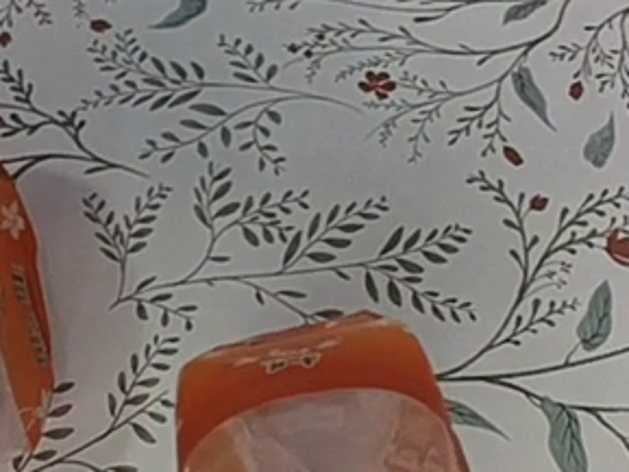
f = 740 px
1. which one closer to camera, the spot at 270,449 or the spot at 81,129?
The spot at 270,449
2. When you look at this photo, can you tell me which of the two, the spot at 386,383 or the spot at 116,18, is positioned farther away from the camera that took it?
The spot at 116,18
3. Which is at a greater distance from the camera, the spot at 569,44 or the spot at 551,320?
The spot at 569,44
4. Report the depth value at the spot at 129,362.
About 262mm
